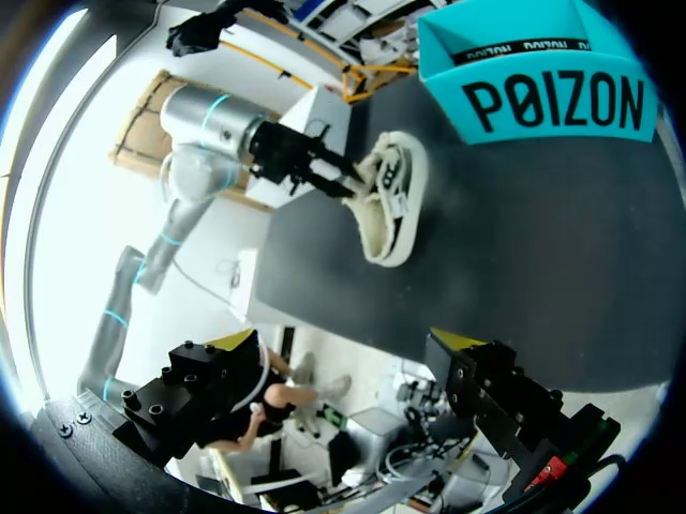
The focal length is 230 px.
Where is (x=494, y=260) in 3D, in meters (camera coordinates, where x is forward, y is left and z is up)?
(0.257, -0.205, -0.011)

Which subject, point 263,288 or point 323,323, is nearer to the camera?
point 323,323

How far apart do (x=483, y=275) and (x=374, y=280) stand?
0.198 metres

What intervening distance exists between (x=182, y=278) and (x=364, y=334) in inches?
57.24

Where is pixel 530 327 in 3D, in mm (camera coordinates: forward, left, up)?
(197, -231, -92)

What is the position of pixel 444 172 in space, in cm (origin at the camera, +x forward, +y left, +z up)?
(34.6, -17.6, 13.8)

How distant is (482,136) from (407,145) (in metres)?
0.138

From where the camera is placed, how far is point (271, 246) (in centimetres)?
79.9

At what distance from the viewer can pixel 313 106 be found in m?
0.528

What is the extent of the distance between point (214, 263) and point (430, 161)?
1.544 m

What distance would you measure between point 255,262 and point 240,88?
1567 mm

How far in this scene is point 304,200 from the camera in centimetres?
68.9

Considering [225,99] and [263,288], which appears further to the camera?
[263,288]

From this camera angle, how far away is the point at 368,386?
1190 mm

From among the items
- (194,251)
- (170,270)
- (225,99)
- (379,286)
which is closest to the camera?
(225,99)

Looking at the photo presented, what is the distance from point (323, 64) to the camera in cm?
168.5

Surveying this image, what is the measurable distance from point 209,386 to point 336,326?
409mm

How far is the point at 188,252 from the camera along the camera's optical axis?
131.8 cm

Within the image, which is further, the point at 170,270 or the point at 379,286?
the point at 170,270

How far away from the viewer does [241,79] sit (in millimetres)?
1465

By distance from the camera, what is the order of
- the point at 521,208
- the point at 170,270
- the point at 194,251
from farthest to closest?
the point at 194,251
the point at 170,270
the point at 521,208

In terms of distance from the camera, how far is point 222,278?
148.7 centimetres

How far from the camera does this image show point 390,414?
902 mm
